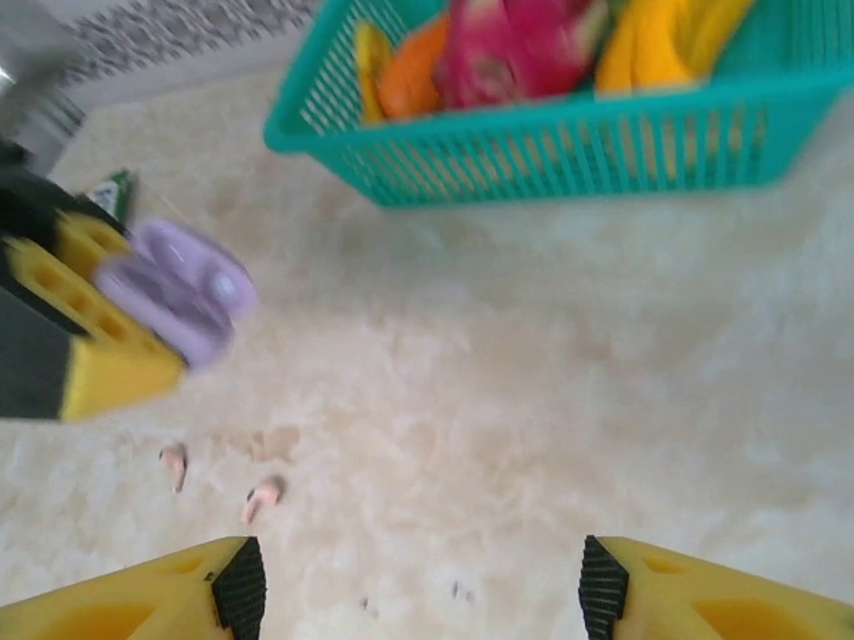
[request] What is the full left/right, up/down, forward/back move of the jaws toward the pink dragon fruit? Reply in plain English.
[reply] 5.7 centimeters right, 8.9 centimeters up and 32.8 centimeters forward to reach the pink dragon fruit.
